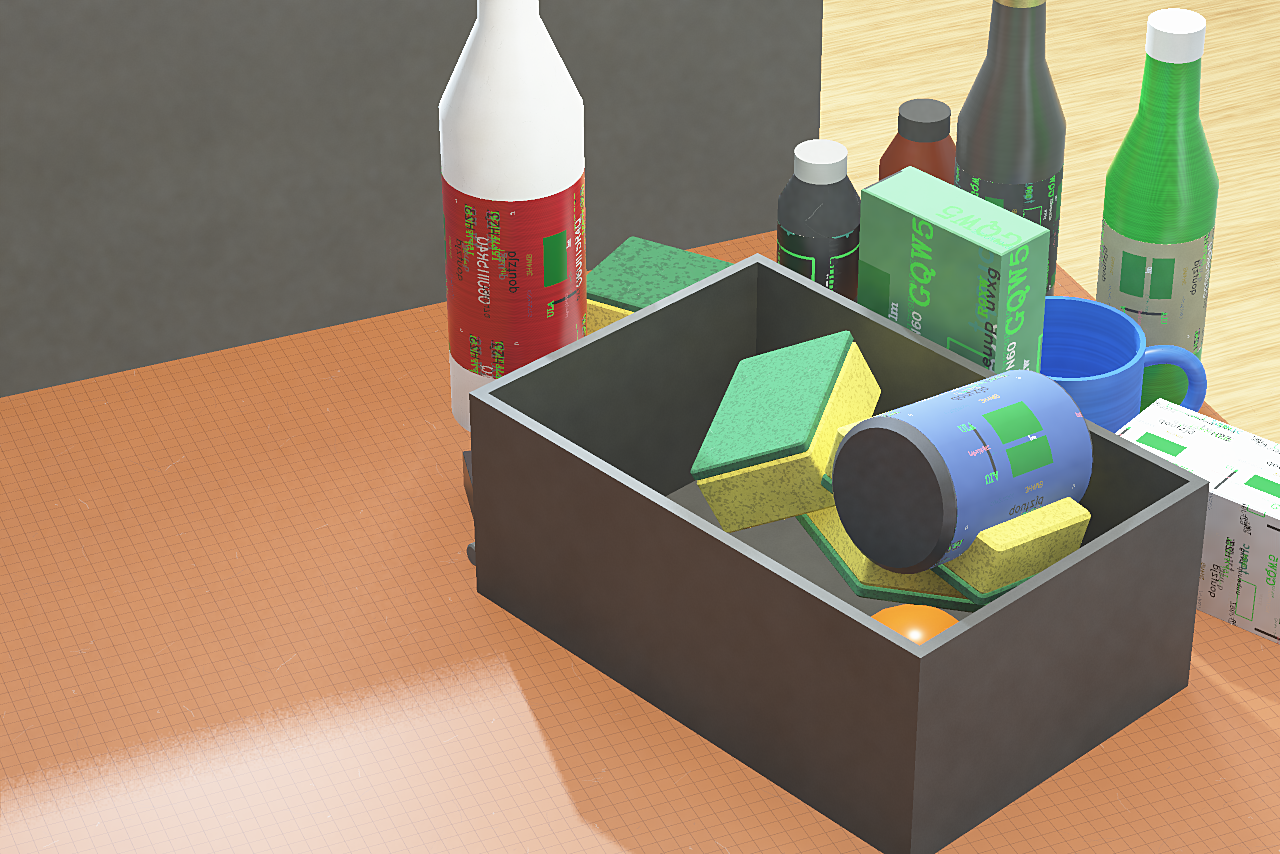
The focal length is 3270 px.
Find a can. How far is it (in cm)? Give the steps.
Position in the image: (958, 468)
Edges: (838, 514), (1087, 429)
Span in pixels = √((1087 − 838)² + (514 − 429)²) = 263 px
Physical span ≈ 12.6 cm
Distance = focal length × physical span ÷ span in pixels = 3270 × 12.6 ÷ 263 = 156.7 cm
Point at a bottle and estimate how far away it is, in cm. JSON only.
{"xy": [821, 218], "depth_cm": 184.2}
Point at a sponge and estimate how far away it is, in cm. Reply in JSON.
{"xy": [782, 431], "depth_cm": 156.6}
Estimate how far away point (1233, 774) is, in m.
1.54
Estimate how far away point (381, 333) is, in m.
1.88
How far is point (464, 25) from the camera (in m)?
2.11
